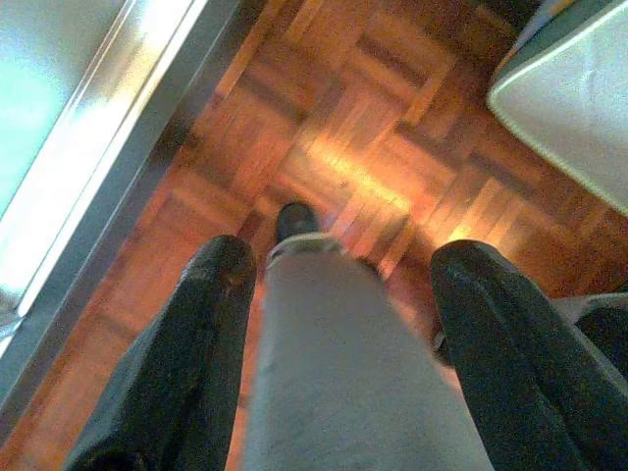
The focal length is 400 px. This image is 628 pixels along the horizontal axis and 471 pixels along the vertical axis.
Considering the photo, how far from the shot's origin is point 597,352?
0.063 meters

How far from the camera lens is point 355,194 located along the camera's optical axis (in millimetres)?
640

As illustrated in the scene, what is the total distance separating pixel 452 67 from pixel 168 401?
2.198 ft

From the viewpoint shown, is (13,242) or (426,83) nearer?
(13,242)

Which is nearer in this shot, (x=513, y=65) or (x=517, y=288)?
(x=517, y=288)

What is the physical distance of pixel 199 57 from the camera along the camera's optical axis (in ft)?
1.727

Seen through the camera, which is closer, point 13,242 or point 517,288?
point 517,288

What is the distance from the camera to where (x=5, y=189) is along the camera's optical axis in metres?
0.436

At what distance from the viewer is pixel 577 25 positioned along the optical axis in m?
0.359

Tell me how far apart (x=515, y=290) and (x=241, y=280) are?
55mm

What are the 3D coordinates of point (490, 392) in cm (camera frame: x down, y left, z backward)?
(3.1, -3.3, -7.7)

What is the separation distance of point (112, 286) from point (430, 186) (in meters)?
0.526

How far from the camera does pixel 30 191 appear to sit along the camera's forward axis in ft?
1.522

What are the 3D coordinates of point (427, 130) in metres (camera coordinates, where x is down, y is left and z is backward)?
(-0.163, -0.173, -0.631)

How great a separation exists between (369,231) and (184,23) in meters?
0.386

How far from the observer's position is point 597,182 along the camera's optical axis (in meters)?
0.602

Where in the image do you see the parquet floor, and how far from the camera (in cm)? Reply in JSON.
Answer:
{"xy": [363, 129], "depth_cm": 62.8}

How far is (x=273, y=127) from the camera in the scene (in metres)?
0.621
